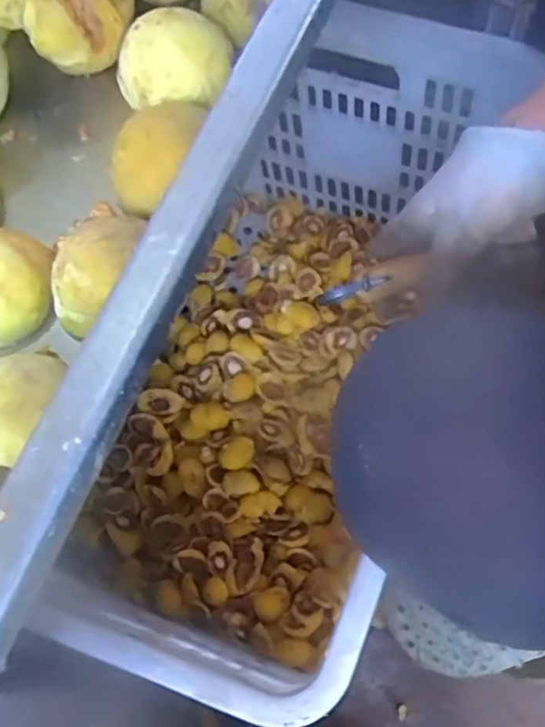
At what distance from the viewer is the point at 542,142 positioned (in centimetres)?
33.6

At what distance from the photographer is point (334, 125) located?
64.2 centimetres

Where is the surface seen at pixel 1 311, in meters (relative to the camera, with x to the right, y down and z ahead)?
(-0.116, -0.021, 0.287)

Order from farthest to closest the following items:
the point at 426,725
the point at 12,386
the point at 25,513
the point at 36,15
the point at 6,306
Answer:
1. the point at 426,725
2. the point at 36,15
3. the point at 6,306
4. the point at 12,386
5. the point at 25,513

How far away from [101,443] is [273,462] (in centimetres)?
39.6

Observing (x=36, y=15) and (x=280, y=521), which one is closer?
(x=36, y=15)

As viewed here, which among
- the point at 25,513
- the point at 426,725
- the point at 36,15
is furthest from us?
the point at 426,725

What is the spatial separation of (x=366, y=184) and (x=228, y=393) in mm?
270

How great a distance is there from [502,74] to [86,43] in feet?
1.126

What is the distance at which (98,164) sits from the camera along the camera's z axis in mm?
346

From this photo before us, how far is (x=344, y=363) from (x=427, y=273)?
27.3 centimetres

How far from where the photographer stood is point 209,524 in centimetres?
59.3

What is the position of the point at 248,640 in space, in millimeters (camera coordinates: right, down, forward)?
(-21, 247, 534)

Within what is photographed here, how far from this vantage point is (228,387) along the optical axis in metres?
0.653

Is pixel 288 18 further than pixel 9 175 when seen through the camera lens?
No

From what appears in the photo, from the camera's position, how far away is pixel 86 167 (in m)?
0.346

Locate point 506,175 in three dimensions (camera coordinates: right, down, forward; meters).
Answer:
(0.126, -0.100, 0.336)

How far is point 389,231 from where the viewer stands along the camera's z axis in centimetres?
38.7

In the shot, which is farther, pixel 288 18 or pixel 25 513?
pixel 288 18

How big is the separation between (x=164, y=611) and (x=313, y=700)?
27.5 cm

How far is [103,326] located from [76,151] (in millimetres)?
149

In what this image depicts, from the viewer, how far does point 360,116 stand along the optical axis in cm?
61.6

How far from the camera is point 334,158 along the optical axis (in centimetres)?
68.1
